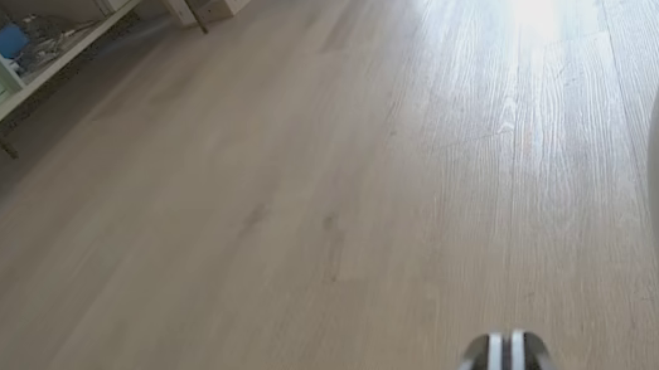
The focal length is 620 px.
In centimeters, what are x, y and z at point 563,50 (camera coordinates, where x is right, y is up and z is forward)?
(44.5, 26.3, 116.8)

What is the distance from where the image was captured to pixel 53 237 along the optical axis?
4.900ft

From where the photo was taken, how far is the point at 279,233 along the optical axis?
1086mm

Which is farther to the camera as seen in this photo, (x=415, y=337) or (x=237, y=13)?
(x=237, y=13)

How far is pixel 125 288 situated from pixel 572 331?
0.80 m

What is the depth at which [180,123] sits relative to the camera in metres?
1.74

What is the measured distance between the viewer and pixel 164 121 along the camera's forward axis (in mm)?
1808

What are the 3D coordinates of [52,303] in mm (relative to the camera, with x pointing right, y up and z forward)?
(-478, -218, 1253)

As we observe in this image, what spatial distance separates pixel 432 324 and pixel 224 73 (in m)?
1.34

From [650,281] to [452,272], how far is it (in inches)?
10.24

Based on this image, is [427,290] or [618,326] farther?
[427,290]

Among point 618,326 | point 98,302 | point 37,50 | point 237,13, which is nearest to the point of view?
point 618,326

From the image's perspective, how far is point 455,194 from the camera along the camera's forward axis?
0.94 meters

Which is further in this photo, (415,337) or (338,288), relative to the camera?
(338,288)

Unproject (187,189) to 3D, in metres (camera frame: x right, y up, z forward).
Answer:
(-0.278, -0.015, 1.398)

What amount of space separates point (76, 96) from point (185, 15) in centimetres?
45.6

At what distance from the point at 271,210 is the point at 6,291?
573 mm

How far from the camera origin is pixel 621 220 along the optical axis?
72.7cm

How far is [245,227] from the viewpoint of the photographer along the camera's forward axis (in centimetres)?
115.8

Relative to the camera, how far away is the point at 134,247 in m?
1.29

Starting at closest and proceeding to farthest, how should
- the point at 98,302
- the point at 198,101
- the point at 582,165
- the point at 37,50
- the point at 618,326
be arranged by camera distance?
1. the point at 618,326
2. the point at 582,165
3. the point at 98,302
4. the point at 198,101
5. the point at 37,50

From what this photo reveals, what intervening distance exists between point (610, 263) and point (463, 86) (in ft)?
2.06

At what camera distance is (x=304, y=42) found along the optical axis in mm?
1880
